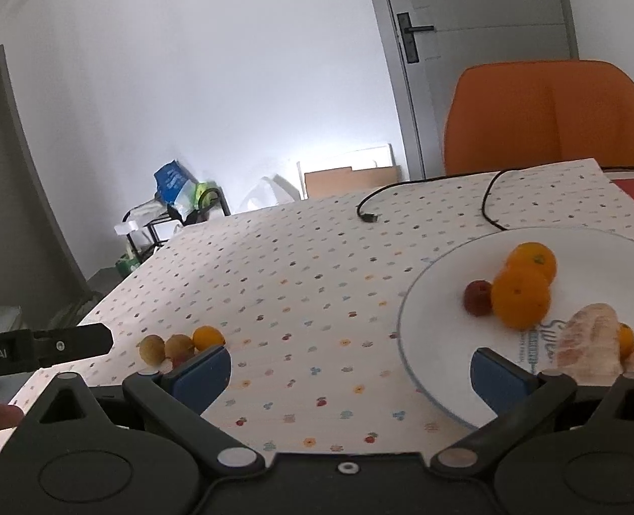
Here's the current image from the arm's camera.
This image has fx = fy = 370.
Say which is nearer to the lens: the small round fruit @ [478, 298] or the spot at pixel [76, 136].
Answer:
the small round fruit @ [478, 298]
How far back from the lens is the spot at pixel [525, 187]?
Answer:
approx. 41.1 cm
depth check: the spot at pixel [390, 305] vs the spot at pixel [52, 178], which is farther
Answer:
the spot at pixel [52, 178]
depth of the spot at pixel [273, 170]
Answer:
approx. 185.9 cm
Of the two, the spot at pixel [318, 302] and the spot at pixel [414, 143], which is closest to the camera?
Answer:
the spot at pixel [318, 302]
